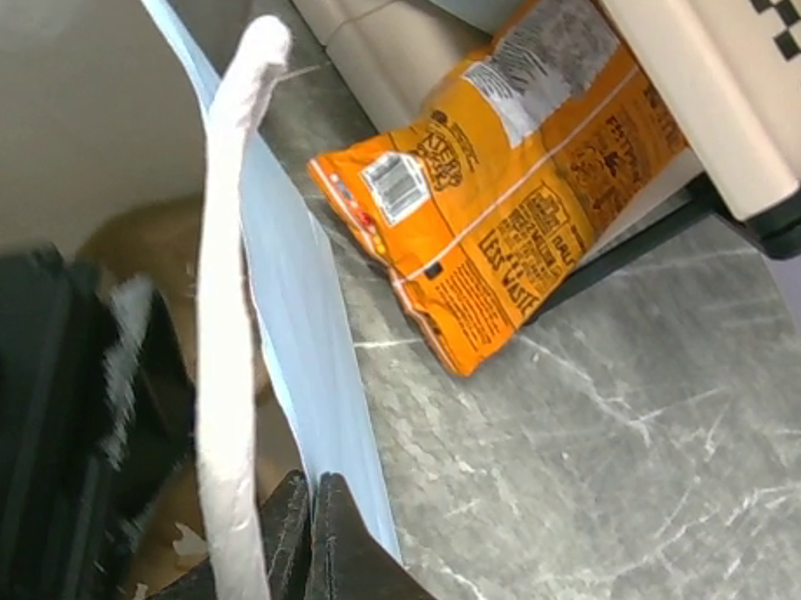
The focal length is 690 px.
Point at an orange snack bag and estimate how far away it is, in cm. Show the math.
Position in the image: (484, 199)
Endpoints: (443, 83), (578, 263)
Size in the image = √((578 - 443)² + (263 - 83)²) = 225 px
Real size ≈ 15.4 cm
Distance = focal length × real size / size in the image = 690 × 15.4 / 225 = 47.2 cm
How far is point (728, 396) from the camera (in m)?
0.571
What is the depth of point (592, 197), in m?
0.480
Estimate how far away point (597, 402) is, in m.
0.530
